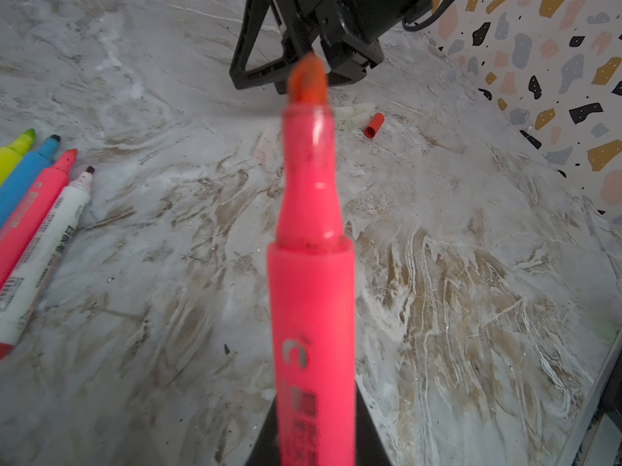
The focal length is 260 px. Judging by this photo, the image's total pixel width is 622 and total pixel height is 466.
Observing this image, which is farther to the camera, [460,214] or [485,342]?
[460,214]

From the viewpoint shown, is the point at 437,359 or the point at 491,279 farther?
the point at 491,279

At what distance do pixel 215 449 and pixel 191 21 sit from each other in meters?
0.447

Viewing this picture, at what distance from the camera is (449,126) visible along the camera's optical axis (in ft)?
1.447

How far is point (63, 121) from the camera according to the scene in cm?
23.8

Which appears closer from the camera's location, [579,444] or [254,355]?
[254,355]

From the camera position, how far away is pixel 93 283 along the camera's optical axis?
0.182 m

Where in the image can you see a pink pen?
(312, 282)

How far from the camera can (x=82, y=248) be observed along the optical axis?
19.1cm

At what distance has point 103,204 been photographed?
8.33 inches

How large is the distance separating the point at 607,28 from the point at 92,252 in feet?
2.579

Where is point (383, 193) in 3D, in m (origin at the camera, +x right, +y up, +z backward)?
(0.086, 0.043, -0.309)

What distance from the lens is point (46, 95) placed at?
0.808 feet

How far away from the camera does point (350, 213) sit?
279mm

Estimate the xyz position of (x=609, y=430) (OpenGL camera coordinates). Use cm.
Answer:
(29.4, -18.1, -23.6)

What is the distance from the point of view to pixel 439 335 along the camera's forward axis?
0.235 m

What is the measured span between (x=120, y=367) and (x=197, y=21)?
0.401 metres

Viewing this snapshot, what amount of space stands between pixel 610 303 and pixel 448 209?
25.7cm
